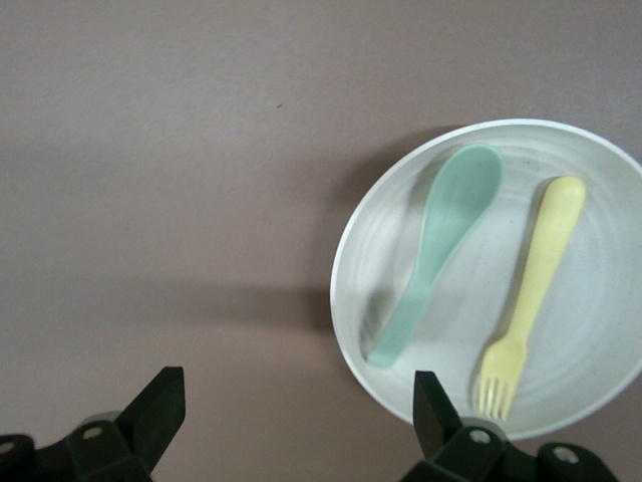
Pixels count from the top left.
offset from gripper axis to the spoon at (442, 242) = right by 0.081 m / up by 0.058 m
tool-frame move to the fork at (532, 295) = right by 0.140 m / up by 0.024 m / forward by 0.080 m
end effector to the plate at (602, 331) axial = 0.087 m
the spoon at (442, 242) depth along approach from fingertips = 0.071 m
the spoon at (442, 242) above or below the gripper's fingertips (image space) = above
